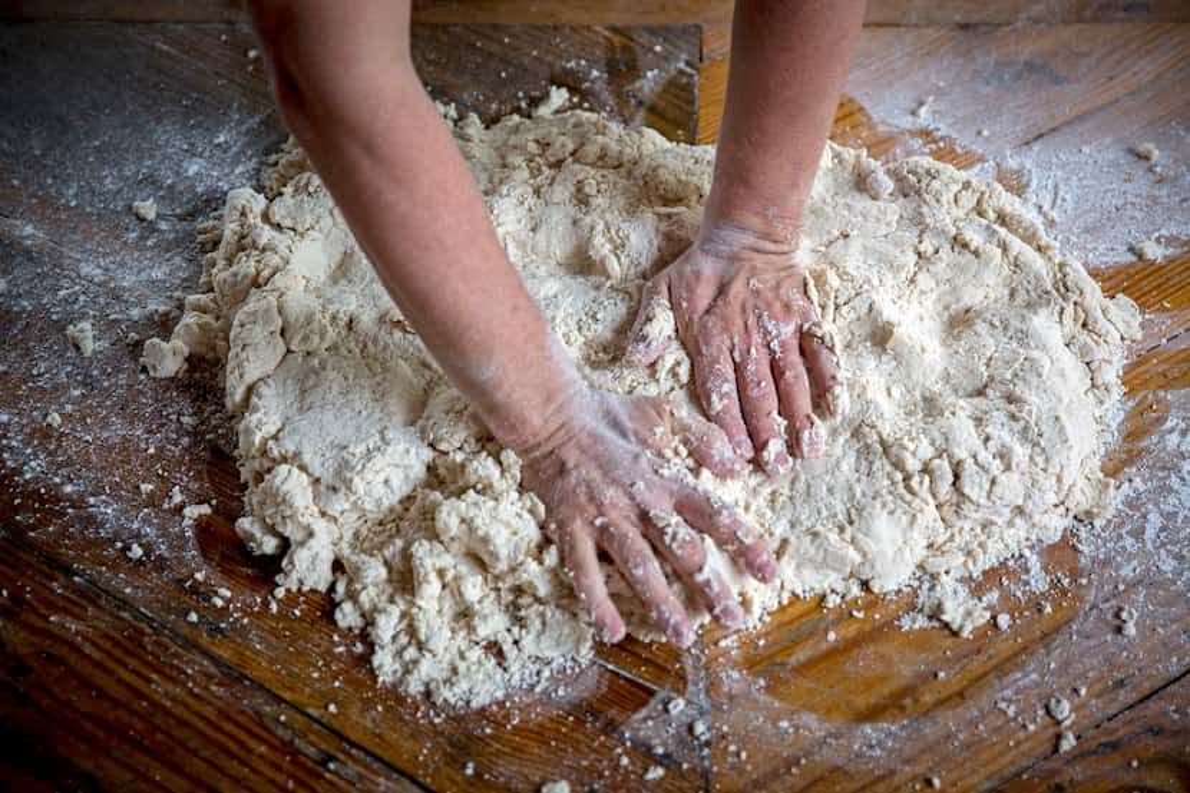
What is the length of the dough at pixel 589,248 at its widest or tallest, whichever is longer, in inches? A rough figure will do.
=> Approx. 28 in
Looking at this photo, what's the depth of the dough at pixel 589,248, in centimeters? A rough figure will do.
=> Approx. 120 cm
